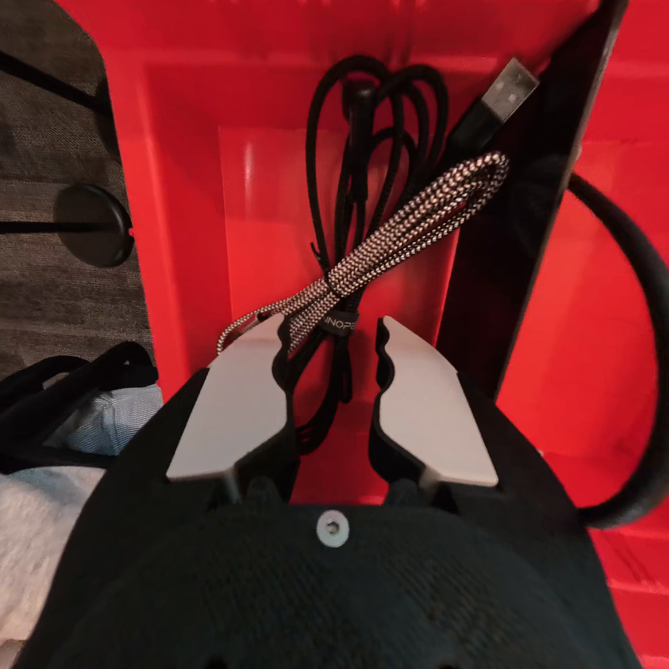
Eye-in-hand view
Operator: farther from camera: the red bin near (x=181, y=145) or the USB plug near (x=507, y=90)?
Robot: the red bin
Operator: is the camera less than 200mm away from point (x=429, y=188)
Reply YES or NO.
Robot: YES
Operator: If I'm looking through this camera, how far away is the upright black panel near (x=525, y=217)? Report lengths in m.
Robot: 0.091m
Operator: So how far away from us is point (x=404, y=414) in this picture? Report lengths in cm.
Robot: 7.8cm
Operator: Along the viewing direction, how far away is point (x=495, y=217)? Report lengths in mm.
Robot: 110mm
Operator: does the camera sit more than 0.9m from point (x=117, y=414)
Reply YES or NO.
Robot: NO
